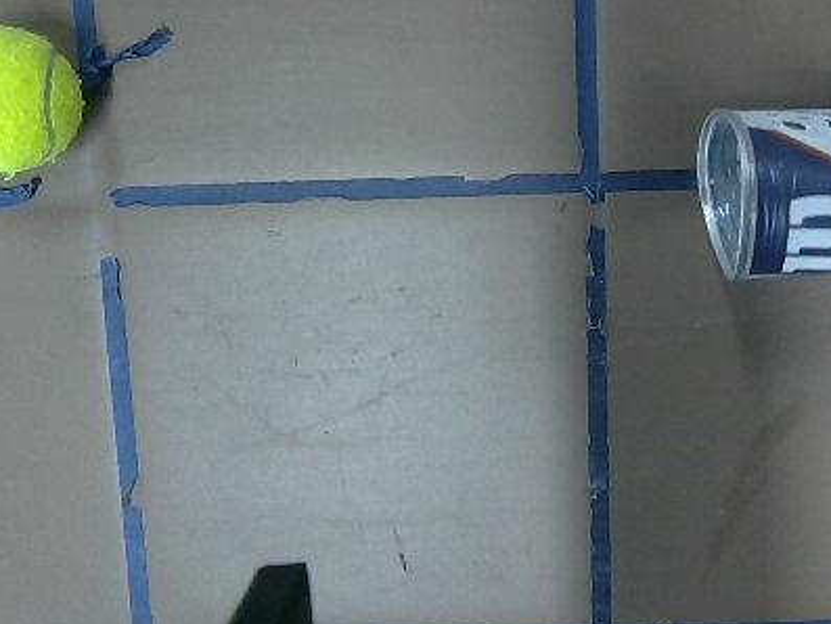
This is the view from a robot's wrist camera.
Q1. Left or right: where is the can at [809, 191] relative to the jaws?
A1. Pretty sure it's right.

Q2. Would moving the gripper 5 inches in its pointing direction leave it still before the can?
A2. Yes

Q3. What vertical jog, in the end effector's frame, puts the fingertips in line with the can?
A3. Approximately 2.0 inches up.

